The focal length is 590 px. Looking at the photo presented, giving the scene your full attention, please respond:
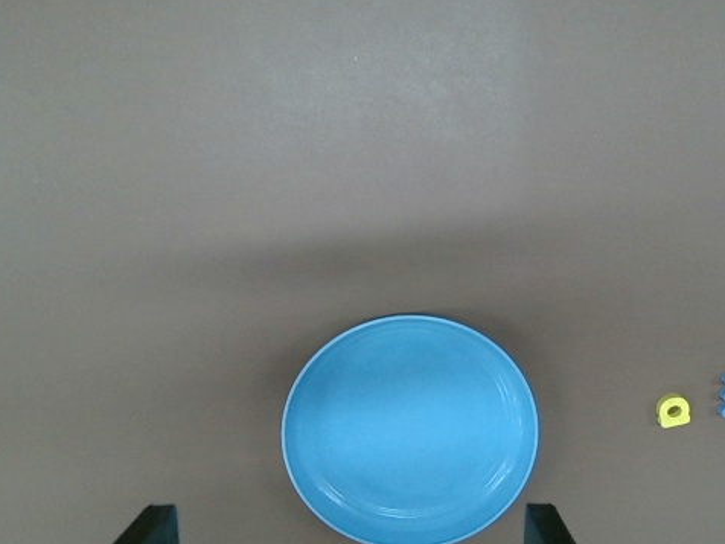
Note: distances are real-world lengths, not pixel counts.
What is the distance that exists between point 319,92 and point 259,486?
1.033ft

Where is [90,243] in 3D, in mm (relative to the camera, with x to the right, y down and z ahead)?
(-202, -21, 449)

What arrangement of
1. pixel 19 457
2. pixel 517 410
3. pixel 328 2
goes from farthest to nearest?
pixel 19 457, pixel 517 410, pixel 328 2

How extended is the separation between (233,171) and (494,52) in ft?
0.669

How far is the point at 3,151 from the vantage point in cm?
43.8

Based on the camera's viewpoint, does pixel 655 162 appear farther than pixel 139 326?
No

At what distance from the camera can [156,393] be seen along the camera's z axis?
471 millimetres

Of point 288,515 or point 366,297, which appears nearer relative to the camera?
point 366,297

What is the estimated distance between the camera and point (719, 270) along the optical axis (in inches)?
17.33

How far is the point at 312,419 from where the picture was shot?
46.1 cm

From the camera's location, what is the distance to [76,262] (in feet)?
1.483

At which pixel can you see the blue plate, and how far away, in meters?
(410, 433), 0.468 meters

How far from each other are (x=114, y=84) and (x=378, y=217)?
0.208m

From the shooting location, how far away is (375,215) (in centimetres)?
44.0

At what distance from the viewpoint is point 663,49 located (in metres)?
0.412

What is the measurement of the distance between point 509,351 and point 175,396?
0.873ft

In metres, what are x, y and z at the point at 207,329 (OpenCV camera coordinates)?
(-0.119, 0.045, 0.460)

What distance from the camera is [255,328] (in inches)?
18.06
